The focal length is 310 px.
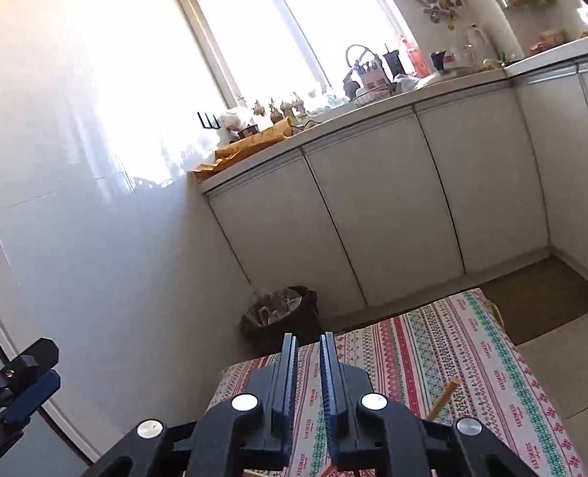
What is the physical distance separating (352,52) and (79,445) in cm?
179.6

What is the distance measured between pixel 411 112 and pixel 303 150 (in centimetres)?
37.7

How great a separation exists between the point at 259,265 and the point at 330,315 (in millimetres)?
335

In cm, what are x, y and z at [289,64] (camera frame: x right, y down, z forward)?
(-3.8, -97.6, 151.7)

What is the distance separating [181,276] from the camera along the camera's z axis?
2.734 feet

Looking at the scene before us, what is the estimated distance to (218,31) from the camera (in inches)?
60.16

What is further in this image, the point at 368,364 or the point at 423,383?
the point at 368,364

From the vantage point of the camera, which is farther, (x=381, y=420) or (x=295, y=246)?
(x=295, y=246)

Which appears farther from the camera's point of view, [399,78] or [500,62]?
[399,78]

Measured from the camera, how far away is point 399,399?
398 millimetres

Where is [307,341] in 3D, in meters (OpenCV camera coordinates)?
(0.042, 0.328, 0.941)

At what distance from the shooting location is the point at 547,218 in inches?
33.76

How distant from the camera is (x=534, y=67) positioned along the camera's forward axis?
1.870 feet

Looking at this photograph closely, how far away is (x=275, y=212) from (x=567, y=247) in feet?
3.532

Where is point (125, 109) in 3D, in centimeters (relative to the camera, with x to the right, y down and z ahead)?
(-53.2, -41.8, 80.4)

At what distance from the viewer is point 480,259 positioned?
979mm

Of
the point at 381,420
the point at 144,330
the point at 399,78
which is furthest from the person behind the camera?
the point at 399,78

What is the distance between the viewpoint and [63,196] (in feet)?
1.707

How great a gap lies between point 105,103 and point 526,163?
4.508ft

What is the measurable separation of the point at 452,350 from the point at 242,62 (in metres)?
1.755

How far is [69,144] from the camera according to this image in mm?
563

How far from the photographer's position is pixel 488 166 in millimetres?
871

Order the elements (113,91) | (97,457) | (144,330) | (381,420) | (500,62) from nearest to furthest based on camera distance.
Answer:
(381,420) < (97,457) < (144,330) < (113,91) < (500,62)
